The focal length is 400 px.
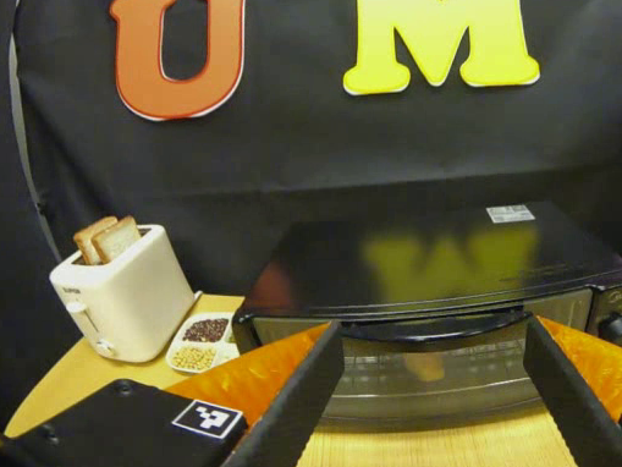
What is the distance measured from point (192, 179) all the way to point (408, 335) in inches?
21.70

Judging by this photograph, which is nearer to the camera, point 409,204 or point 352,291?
point 352,291

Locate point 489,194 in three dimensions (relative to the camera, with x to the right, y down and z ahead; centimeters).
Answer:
(30.5, -7.1, 61.7)

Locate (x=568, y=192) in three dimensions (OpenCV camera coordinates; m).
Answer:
(0.445, -0.069, 0.570)

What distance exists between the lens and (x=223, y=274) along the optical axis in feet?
2.439

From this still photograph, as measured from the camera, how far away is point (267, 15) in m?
0.572

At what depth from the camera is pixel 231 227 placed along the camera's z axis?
2.317 feet

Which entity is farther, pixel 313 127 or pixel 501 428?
pixel 313 127

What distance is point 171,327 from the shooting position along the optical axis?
549 mm

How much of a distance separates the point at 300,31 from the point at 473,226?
1.530 ft

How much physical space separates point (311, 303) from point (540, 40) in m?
0.615

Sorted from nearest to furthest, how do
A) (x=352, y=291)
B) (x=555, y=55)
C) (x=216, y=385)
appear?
1. (x=216, y=385)
2. (x=352, y=291)
3. (x=555, y=55)

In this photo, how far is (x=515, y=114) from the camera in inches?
22.11

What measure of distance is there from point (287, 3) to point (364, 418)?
0.681 m

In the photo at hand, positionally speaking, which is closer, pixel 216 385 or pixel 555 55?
pixel 216 385

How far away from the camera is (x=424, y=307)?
0.259 metres

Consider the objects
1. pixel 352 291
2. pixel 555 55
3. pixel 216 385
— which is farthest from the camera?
pixel 555 55

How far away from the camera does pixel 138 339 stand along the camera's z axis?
470mm

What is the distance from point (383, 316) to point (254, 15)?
592 mm

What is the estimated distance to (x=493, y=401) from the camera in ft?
1.018

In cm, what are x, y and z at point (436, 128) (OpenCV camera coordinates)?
(20.6, -19.7, 60.1)

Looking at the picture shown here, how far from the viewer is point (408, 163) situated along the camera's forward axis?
0.629 metres

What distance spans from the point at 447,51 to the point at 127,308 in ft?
2.158
